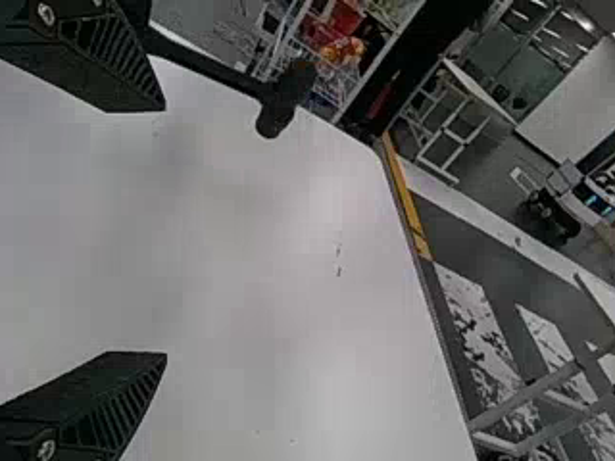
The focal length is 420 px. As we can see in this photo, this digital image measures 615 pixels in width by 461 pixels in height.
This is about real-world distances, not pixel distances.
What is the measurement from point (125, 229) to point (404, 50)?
2913 mm

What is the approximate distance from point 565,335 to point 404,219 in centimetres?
140.1

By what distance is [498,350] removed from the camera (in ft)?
6.95

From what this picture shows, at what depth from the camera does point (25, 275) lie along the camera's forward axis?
0.28m

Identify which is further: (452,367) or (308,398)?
(452,367)

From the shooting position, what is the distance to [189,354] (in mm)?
307

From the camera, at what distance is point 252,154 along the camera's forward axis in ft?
1.87

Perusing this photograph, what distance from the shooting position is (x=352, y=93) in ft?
4.12

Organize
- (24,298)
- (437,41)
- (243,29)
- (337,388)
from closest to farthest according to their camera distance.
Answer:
1. (24,298)
2. (337,388)
3. (437,41)
4. (243,29)

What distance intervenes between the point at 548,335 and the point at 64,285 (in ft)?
9.67

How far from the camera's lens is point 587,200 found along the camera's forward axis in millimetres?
4460

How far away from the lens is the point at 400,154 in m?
3.63

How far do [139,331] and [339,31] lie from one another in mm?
1553

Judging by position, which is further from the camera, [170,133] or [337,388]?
[170,133]

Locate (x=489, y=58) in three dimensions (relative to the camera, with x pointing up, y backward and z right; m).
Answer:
(3.208, -7.623, 3.389)

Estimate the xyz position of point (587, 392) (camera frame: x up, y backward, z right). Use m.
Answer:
(-0.930, -2.322, 1.600)

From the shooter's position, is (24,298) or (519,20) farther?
(519,20)

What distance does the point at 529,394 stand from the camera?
1266 millimetres

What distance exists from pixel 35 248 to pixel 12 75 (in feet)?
0.74

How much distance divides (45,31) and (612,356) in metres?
3.78

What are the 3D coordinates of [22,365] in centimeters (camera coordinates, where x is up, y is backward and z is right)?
(-7.8, -24.4, -16.5)

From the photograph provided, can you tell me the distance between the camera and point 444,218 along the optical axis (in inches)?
121.20

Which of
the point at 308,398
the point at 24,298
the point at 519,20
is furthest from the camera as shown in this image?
the point at 519,20
